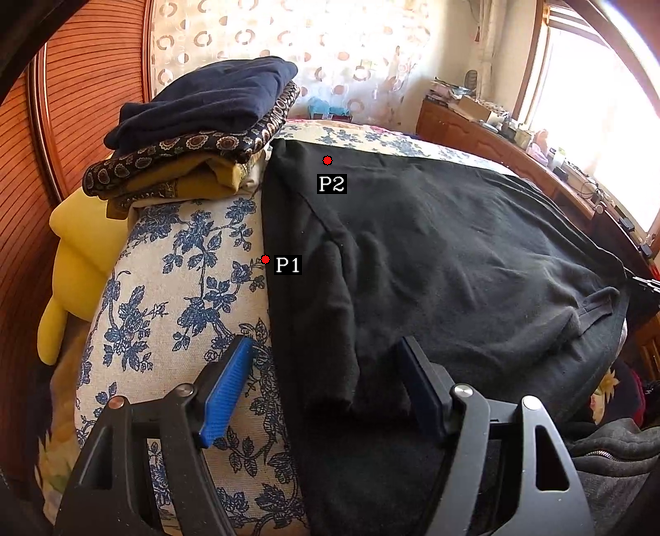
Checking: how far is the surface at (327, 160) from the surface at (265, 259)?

Best guess: 5.4 inches.

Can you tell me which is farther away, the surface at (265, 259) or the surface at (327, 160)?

The surface at (327, 160) is deeper.

